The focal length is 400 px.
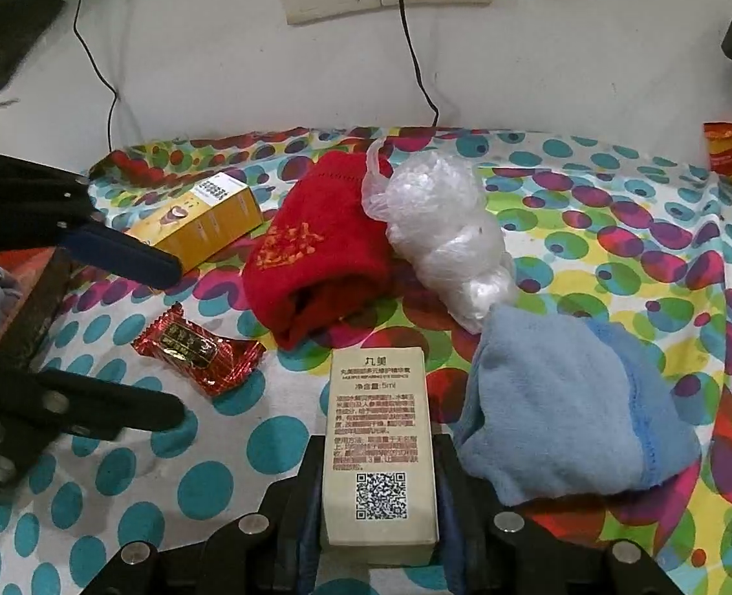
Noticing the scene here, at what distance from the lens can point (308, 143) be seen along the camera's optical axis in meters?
0.339

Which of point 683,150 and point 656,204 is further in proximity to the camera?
point 683,150

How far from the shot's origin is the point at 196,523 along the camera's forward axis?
116 mm

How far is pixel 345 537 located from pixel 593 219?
0.209 m

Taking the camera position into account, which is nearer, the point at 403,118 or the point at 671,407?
the point at 671,407

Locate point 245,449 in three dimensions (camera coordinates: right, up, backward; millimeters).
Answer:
(-46, -56, -136)

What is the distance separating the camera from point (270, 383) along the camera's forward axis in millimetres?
158

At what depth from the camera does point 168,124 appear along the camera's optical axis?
392 millimetres

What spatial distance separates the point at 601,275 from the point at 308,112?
0.296 m

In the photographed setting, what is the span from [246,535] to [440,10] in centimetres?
33.8

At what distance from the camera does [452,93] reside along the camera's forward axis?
0.976 ft

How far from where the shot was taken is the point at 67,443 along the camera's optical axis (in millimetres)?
151

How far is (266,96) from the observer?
0.345 metres

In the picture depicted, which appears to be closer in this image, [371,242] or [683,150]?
[371,242]

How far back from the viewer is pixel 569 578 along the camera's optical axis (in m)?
0.055

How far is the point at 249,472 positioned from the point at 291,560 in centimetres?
7.1

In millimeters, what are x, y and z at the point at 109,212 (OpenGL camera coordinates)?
(-268, 97, -351)
